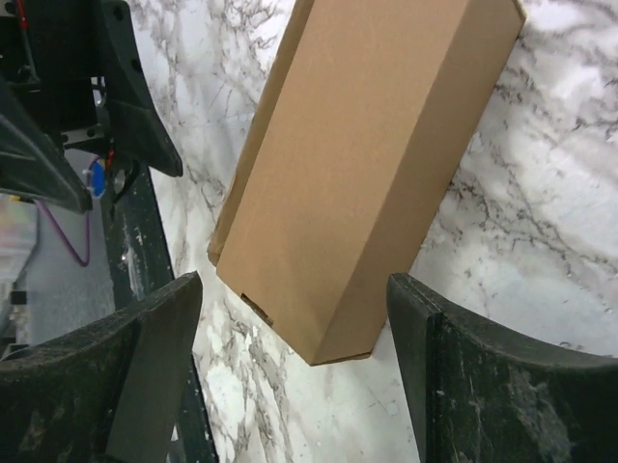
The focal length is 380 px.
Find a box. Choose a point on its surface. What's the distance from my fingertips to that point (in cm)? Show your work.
Where the fingertips would meet: pixel (293, 280), depth ≈ 14.9 cm
Box: pixel (379, 89), depth ≈ 16.4 cm
Ahead = object depth − fingertip depth = 16.4 − 14.9 = 1.5 cm
Right of the fingertips ≈ 3.6 cm
Down from the fingertips ≈ -8.1 cm
Distance = √(ahead² + right² + down²) = √(1.5² + 3.6² + (-8.1)²) = 9.0 cm
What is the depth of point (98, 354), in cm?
7.5
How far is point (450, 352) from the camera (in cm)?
8.6
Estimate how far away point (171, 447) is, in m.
0.332
